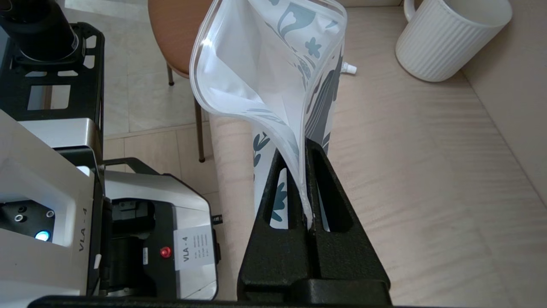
Estimate the distance from the camera to the spot at pixel column 477, row 285.
1: 27.1 cm
2: 49.3 cm
3: 14.8 cm
4: 8.1 cm
=> 1
The spot at pixel column 15, row 125: less than 57 cm from camera?
1: No
2: Yes
=> 2
How far is the spot at pixel column 144, row 254 to the spot at pixel column 477, row 285?
1: 321.0 cm
2: 33.7 cm
3: 71.5 cm
4: 151.5 cm
=> 3
Give the 3D distance separating the spot at pixel column 29, row 228 and the spot at pixel column 11, row 46.
1: 33.3 cm
2: 69.1 cm
3: 16.0 cm
4: 7.7 cm
=> 1
Need the camera-distance difference: the spot at pixel column 144, row 254 minus the spot at pixel column 49, row 214.
1: 7.4 cm
2: 15.3 cm
3: 31.4 cm
=> 3
